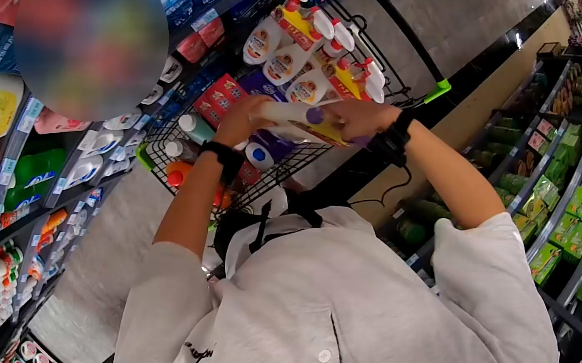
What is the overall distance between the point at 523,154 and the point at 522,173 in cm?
15.2

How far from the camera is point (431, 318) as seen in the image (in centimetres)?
18.5

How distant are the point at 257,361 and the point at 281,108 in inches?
16.48

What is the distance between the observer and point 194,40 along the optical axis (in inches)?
28.01

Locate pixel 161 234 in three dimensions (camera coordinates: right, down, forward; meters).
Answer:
(-0.208, 0.080, 0.367)

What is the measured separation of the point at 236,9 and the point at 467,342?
1.034 meters

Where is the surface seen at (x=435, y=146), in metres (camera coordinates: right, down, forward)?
(0.208, -0.055, 0.328)

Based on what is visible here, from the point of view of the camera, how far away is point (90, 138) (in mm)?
607

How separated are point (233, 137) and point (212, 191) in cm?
11.2

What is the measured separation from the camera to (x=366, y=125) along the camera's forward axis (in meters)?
0.400

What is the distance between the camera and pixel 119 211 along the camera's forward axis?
4.683ft

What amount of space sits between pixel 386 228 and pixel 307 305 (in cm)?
153.5

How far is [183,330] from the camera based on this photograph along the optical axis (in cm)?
22.1

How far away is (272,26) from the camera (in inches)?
24.17

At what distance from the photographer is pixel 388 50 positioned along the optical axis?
4.897 ft

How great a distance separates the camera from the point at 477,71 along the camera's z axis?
1605 mm

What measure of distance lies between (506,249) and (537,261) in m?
0.921

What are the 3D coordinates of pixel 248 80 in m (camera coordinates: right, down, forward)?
(-0.152, -0.361, 0.858)
